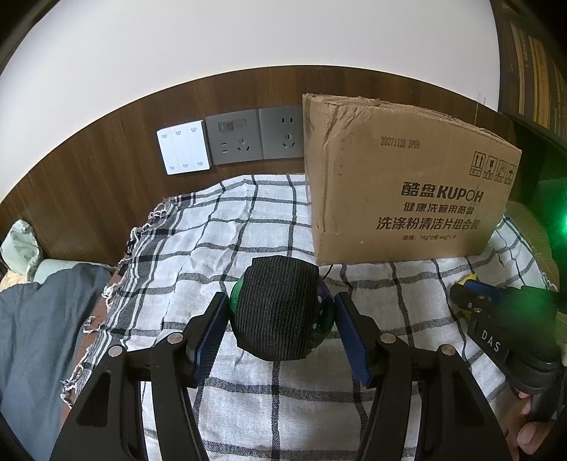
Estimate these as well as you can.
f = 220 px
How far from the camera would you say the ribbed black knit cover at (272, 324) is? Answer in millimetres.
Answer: It's 91mm away.
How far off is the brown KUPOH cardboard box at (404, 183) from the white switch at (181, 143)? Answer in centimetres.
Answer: About 32.5cm.
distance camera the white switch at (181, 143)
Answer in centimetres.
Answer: Approximately 30.6cm.
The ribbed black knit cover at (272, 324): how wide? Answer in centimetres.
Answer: Around 3.5cm, I'd say.
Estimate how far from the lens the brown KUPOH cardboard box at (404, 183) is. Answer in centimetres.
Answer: Depth: 14.6cm.
